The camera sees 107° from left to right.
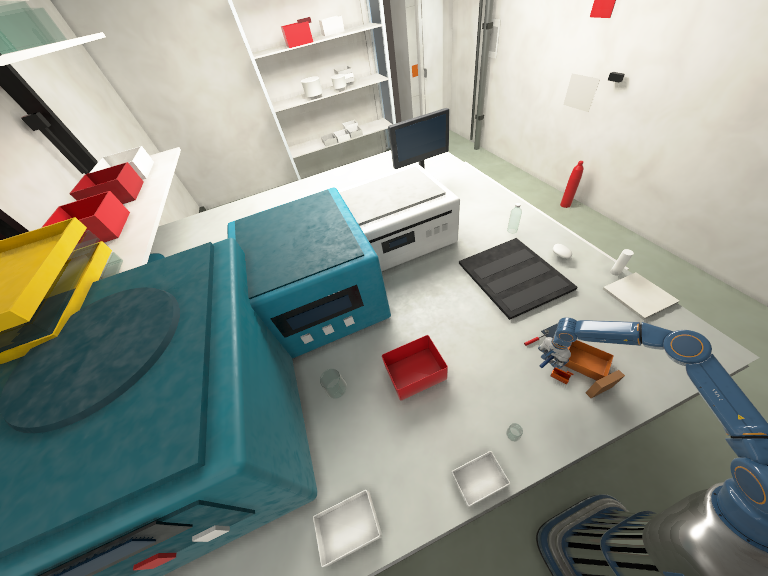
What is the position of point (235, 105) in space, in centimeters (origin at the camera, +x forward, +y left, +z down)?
(418.5, 216.8, -266.4)

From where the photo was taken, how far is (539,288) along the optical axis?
1.66 metres

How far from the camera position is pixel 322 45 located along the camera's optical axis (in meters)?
4.10

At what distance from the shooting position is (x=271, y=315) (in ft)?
4.40

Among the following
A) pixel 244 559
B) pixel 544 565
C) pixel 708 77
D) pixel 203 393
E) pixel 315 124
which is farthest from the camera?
pixel 315 124

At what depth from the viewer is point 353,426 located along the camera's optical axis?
133.7cm

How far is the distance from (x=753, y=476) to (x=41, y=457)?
1803 mm

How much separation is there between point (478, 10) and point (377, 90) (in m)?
1.71

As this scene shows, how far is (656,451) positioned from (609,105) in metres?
3.11

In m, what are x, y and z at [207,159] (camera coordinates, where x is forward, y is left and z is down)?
(4.495, 2.767, -2.015)

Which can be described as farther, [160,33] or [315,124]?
[315,124]

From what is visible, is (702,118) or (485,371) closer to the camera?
(485,371)

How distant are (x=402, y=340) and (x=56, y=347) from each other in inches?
54.83

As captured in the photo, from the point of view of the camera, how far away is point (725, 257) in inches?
98.00

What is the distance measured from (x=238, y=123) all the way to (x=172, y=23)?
3.866 feet

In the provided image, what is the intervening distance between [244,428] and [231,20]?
16.231 feet

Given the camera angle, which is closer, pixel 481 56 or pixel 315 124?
pixel 481 56

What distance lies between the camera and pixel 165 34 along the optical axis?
3492 millimetres

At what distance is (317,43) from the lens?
4.07 metres

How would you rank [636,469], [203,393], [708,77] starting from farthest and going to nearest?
[708,77], [636,469], [203,393]

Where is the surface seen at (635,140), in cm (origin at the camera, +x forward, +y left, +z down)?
(278.9, -244.7, -143.5)

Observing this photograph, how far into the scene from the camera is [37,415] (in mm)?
844

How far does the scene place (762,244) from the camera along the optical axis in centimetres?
225.1
